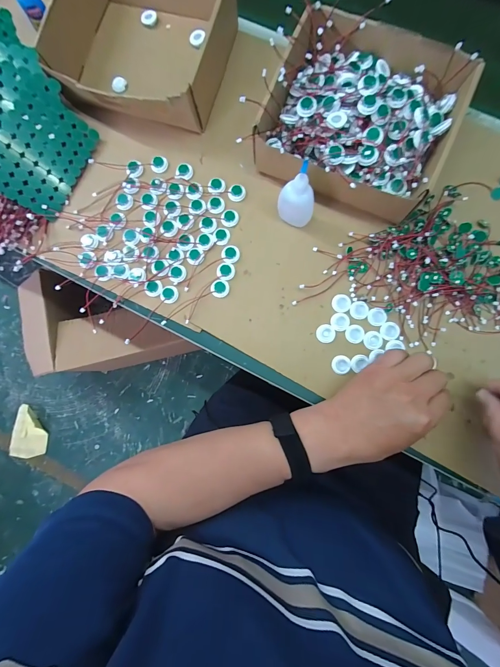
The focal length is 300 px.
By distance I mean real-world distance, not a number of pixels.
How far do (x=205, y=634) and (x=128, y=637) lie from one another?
1.91 inches

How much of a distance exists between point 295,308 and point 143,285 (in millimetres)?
200

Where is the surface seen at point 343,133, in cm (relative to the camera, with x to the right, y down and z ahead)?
(11.0, -23.5, 35.5)

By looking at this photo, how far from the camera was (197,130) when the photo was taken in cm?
41.2

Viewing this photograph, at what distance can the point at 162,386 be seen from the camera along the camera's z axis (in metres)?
1.110

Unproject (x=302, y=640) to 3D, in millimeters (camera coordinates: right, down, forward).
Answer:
(37, 216, 211)

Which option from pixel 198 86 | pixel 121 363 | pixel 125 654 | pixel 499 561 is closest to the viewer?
pixel 125 654

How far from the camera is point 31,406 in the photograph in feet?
3.683

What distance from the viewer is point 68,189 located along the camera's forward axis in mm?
415

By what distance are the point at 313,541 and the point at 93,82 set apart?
2.132ft

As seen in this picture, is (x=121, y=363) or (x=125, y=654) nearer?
(x=125, y=654)

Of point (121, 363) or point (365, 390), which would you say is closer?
point (365, 390)

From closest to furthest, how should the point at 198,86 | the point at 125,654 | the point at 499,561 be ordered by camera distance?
the point at 125,654, the point at 499,561, the point at 198,86

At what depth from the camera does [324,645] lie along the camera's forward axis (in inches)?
8.27

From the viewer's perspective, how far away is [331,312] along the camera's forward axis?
1.255ft

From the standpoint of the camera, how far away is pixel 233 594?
226mm

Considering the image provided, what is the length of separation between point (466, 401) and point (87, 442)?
3.855ft

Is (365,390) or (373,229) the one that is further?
(373,229)

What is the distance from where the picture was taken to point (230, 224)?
0.398 m

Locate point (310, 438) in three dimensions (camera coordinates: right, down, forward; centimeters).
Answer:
(6.4, 11.0, 31.7)

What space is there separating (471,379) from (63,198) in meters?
0.576

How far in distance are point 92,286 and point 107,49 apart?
353 millimetres

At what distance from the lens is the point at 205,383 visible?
110.7cm
